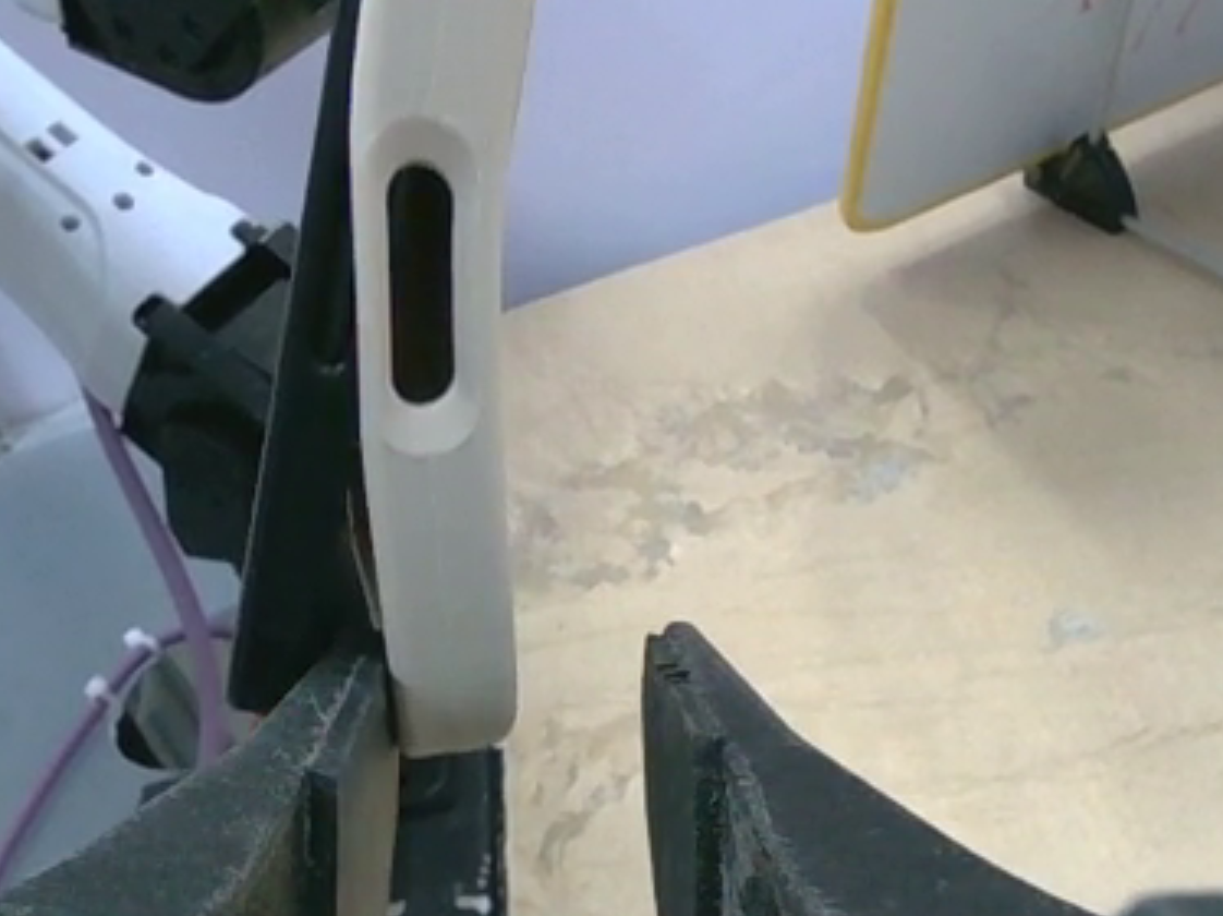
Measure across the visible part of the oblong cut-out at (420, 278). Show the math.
True span ≈ 2.0 cm
Endpoints: (420, 165), (420, 404)
Span in pixels = 404 - 165 = 239 px
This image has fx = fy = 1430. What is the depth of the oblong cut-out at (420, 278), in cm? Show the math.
Depth = focal length × true span / span in pixels = 1430 × 2.0 / 239 = 12.0 cm
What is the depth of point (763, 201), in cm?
72.9
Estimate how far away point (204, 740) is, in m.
0.51
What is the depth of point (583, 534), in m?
0.55
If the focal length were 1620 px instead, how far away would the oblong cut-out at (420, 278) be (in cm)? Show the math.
Depth = focal length × true span / span in pixels = 1620 × 2.0 / 239 = 13.6 cm
